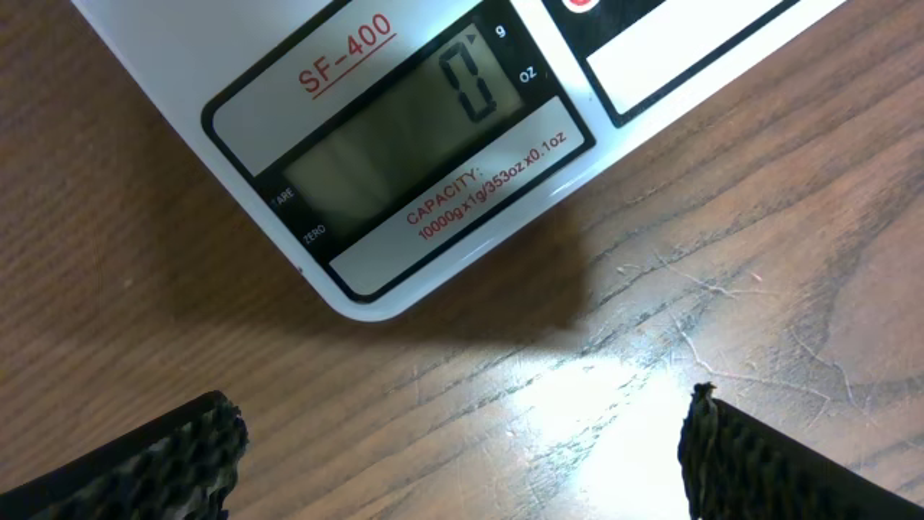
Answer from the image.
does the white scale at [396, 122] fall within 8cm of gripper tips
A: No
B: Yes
B: Yes
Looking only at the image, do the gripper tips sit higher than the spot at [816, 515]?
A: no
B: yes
B: yes
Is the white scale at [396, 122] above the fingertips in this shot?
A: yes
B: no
A: yes
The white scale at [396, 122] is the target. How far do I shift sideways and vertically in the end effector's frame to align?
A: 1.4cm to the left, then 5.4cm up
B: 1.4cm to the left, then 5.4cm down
A: 1.4cm to the left, then 5.4cm up
